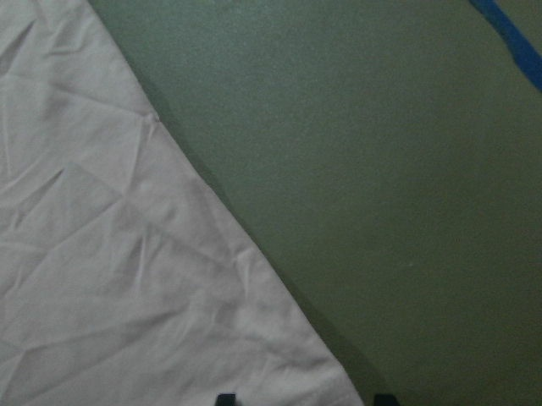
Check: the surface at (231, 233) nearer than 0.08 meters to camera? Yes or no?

No.

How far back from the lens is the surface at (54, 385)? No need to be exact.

0.16 meters.

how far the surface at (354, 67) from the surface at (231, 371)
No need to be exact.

0.14 meters.

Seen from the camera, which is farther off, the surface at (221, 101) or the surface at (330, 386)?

The surface at (221, 101).

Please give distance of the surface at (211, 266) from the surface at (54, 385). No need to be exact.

0.08 meters.

